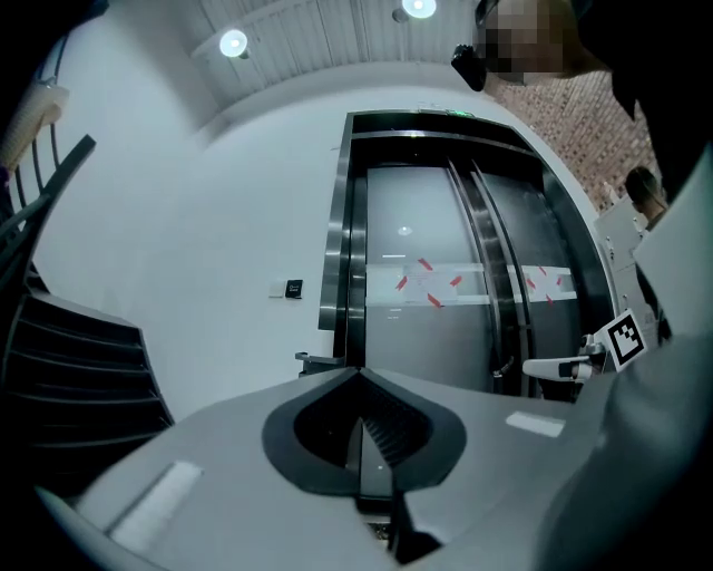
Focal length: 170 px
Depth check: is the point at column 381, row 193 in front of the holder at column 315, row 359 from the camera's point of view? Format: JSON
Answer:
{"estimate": false}
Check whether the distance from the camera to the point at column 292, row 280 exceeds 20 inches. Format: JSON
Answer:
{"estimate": true}
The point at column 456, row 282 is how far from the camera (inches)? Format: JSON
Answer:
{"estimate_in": 34.1}
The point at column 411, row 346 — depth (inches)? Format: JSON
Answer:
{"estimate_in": 31.7}
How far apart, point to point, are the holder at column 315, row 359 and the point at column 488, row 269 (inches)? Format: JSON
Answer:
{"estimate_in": 38.0}
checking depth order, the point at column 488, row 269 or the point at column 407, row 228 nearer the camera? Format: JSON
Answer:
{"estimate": "point at column 488, row 269"}
